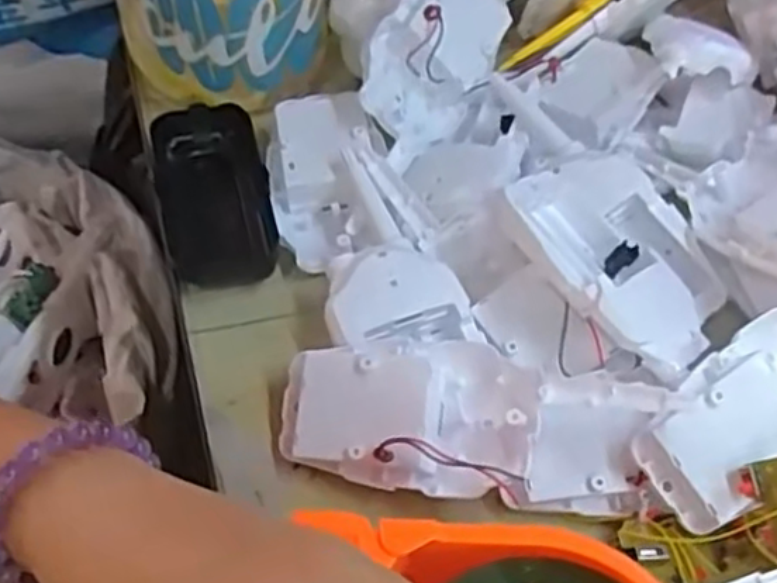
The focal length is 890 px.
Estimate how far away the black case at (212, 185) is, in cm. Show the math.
Edges: (197, 105), (229, 288)
Real size ≈ 9.4 cm
Size in pixels = sqrt((229 - 197)^2 + (288 - 105)^2) = 186 px
Depth = focal length * real size / size in pixels = 890 * 9.4 / 186 = 45.0 cm
